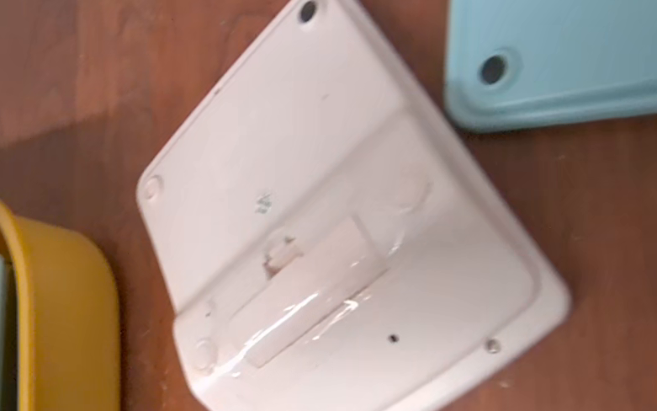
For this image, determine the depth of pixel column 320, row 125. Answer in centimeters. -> That's 21.1 cm.
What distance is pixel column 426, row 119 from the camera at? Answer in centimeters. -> The depth is 19.4 cm.
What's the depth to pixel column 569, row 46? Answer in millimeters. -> Pixel column 569, row 46 sits about 181 mm away.
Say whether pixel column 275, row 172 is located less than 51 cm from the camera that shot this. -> Yes
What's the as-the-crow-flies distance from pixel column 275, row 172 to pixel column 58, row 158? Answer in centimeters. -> They're about 15.4 cm apart.
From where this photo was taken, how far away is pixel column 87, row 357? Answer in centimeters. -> Its depth is about 22.6 cm.
